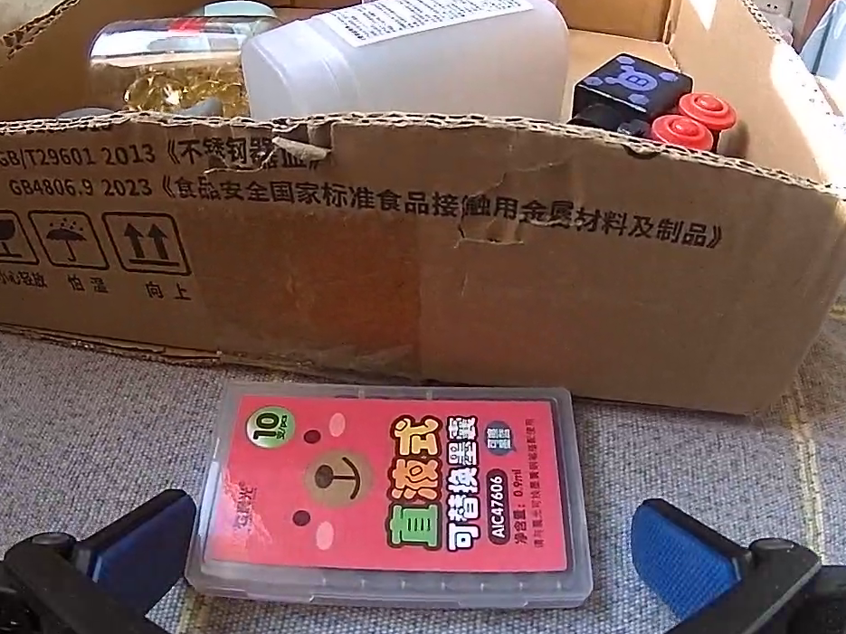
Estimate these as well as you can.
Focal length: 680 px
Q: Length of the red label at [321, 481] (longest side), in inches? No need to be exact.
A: 3 inches
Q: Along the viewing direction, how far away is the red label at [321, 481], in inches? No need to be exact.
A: 6 inches
